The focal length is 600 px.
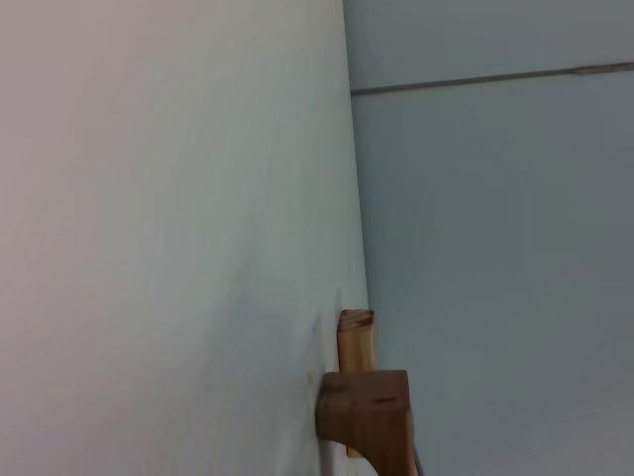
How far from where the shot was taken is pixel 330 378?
21.5 centimetres

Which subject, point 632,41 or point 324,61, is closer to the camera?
point 324,61

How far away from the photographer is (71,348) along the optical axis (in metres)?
0.056

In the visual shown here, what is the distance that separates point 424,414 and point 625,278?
0.204 meters

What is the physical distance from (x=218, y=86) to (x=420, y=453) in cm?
52.1

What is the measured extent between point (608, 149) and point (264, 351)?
40.4 cm

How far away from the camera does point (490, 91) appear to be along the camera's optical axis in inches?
17.59

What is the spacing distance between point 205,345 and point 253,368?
29mm

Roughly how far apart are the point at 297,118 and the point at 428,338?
362 mm

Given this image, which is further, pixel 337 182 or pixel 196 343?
pixel 337 182

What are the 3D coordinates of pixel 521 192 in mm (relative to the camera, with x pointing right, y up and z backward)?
(163, 37, -469)

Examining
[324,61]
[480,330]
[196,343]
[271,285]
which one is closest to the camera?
[196,343]

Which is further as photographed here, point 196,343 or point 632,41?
point 632,41

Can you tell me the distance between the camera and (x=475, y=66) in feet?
1.451

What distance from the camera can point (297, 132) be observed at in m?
0.195

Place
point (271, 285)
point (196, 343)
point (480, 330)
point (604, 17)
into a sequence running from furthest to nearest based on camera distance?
point (480, 330)
point (604, 17)
point (271, 285)
point (196, 343)

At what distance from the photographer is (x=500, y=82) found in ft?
1.457

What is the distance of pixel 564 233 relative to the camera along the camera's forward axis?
1.557 feet

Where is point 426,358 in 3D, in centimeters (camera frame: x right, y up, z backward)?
(10.1, -10.3, -52.6)

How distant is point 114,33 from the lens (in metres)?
0.069

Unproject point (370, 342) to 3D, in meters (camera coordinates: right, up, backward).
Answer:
(0.027, -0.045, -0.268)

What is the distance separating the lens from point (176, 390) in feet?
0.264

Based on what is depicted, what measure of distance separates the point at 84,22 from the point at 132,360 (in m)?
0.036
